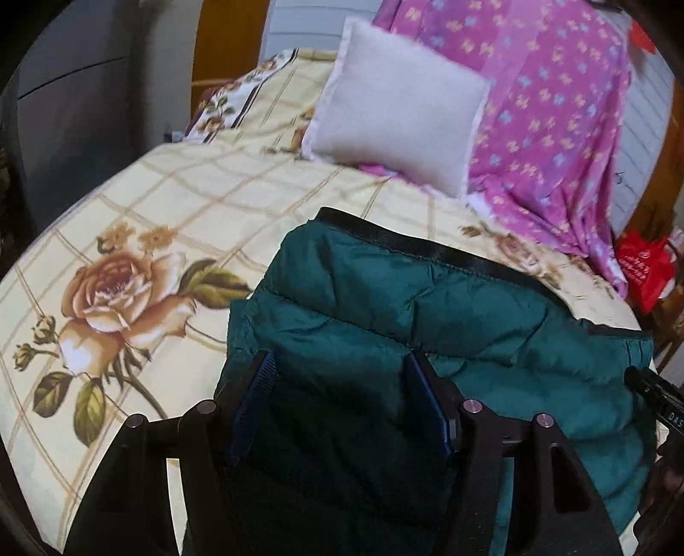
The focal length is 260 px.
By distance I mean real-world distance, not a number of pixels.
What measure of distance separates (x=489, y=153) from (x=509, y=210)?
7.31 inches

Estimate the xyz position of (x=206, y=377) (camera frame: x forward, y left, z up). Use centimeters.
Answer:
(17.2, 10.3, -6.8)

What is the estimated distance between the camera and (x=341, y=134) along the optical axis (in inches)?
19.56

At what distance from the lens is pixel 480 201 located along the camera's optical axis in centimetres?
63.9

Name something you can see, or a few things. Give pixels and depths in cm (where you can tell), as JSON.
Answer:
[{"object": "white pillow", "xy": [398, 107], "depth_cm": 45.9}, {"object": "pink flowered blanket", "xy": [556, 107]}, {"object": "teal quilted jacket", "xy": [428, 308]}]

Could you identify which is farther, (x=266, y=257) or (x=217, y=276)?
(x=266, y=257)

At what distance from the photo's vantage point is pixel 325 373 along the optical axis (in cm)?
11.6

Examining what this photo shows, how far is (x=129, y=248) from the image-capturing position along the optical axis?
241mm

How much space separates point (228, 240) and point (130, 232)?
149 millimetres

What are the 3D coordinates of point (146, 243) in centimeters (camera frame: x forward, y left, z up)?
(25.2, 23.8, 5.3)

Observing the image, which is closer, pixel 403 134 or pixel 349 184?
pixel 349 184

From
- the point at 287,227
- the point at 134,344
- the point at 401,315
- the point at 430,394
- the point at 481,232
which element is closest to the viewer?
the point at 430,394

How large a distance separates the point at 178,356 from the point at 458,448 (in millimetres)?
203

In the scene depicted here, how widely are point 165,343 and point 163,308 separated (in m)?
0.039

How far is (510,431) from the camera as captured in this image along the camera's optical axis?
0.200ft

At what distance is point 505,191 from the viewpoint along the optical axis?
700 mm

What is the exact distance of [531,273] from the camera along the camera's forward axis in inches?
15.07

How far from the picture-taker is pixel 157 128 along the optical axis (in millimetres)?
939
